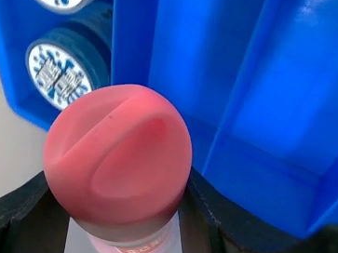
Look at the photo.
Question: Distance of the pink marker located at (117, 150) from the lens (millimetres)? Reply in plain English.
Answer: About 115mm.

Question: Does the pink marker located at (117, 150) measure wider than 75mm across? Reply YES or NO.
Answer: NO

